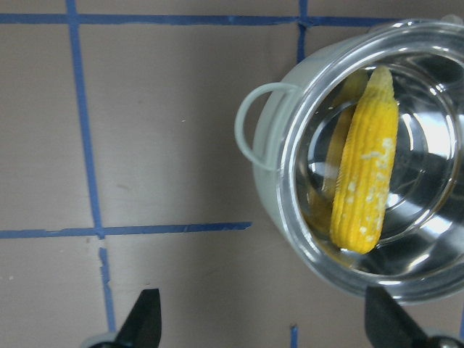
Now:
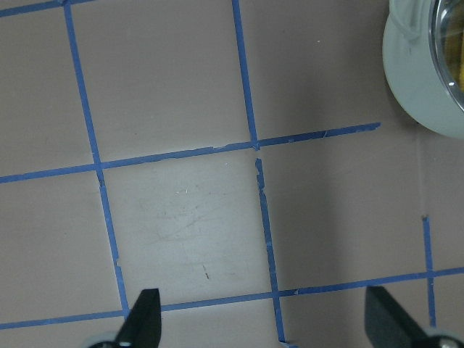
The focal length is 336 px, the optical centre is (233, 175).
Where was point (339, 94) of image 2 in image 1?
[206, 185]
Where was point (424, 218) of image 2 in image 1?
[292, 326]
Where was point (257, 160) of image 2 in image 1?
[102, 250]
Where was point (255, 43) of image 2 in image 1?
[104, 112]
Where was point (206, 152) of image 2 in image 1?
[37, 235]
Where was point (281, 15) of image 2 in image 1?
[140, 82]
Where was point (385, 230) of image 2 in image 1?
[247, 336]
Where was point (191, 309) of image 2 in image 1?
out of view
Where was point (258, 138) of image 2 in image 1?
[104, 226]
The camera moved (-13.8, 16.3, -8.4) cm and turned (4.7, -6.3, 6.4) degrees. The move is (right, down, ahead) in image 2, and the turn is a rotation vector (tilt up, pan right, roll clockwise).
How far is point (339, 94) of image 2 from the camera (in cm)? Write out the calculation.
In image 1: (206, 185)
Lens distortion: small
Without the rotation = (206, 185) rotated by (-4.7, 6.3, -6.4) degrees = (246, 214)
Disparity in y = 214 − 94 = 120 px
Pixels from centre = 214 − 175 = 39 px
Depth = (focal length × move down − pixels from centre × move ahead) / disparity = (336 × 16.3 − 39 × (-8.4)) / 120 = (5476.8 − (-327.6)) / 120 = 5804.4 / 120 = 48.4 cm
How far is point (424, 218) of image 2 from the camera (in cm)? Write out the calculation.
In image 1: (292, 326)
Lens distortion: small
Without the rotation = (292, 326) rotated by (-4.7, 6.3, -6.4) degrees = (354, 355)
Disparity in y = 355 − 218 = 137 px
Pixels from centre = 355 − 175 = 180 px
Depth = (focal length × move down − pixels from centre × move ahead) / disparity = (336 × 16.3 − 180 × (-8.4)) / 137 = (5476.8 − (-1512)) / 137 = 6988.8 / 137 = 51.0 cm
